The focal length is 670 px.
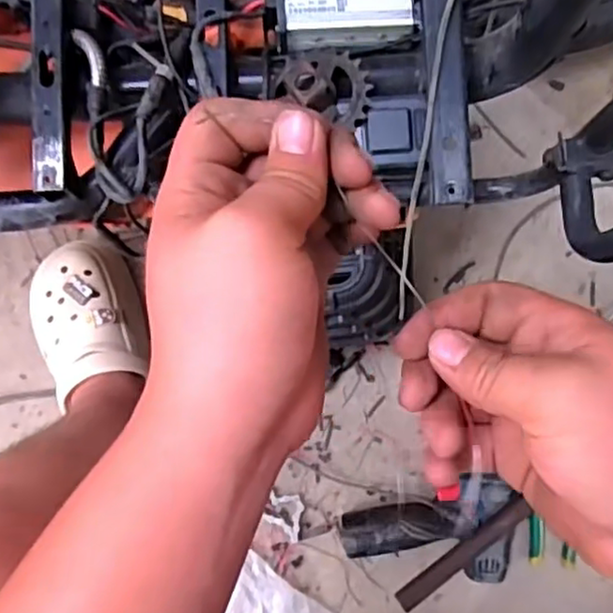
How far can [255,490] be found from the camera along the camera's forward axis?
0.232 m

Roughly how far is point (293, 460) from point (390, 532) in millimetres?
142

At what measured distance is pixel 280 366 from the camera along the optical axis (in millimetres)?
215

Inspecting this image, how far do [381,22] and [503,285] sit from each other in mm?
332

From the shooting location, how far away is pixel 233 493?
222mm

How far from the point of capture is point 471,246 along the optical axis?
2.570 ft

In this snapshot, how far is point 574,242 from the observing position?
38.8cm

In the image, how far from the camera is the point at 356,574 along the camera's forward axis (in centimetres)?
78.7

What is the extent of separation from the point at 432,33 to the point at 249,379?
384 millimetres

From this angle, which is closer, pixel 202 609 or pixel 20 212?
pixel 202 609

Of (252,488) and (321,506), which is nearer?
(252,488)

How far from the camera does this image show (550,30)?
1.441ft

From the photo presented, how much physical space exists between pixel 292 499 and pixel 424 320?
1.888 feet

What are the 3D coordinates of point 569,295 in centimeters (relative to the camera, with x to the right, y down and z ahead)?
(31.2, -1.3, 77.0)

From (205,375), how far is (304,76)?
1.140 feet

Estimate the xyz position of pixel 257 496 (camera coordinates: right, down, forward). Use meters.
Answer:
(-0.017, 0.067, 0.234)

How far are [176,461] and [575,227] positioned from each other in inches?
11.21

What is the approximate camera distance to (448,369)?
0.853ft

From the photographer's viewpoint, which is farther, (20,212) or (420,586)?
(420,586)

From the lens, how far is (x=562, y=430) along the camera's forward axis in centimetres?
21.7

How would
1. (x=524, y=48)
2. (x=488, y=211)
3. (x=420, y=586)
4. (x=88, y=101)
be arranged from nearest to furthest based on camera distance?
(x=524, y=48) < (x=88, y=101) < (x=420, y=586) < (x=488, y=211)

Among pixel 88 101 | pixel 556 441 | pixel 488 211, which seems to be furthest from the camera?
pixel 488 211

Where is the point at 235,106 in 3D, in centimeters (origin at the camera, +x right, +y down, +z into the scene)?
(-2.5, -7.3, 25.0)
